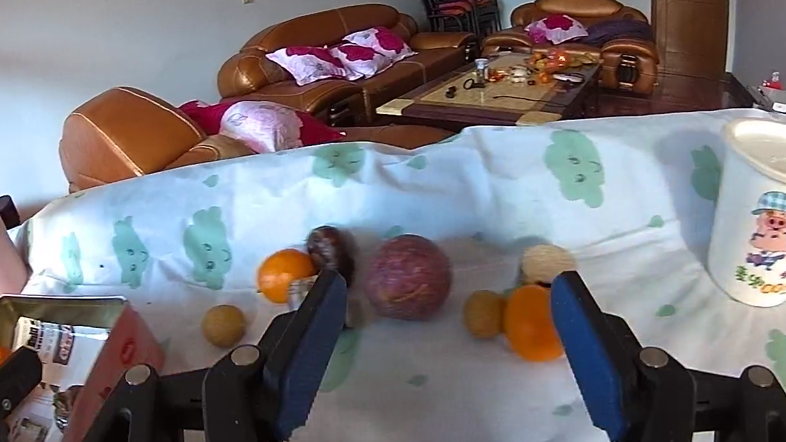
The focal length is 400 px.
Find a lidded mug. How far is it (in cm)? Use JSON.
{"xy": [775, 214], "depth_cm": 15.4}
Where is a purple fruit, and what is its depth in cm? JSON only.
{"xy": [408, 277], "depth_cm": 19.7}
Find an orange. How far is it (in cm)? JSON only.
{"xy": [529, 323], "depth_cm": 17.8}
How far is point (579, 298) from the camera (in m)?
0.090
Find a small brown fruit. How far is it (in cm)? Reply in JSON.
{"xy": [484, 314], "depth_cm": 19.7}
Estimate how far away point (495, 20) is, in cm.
404.3
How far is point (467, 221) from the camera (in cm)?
26.2
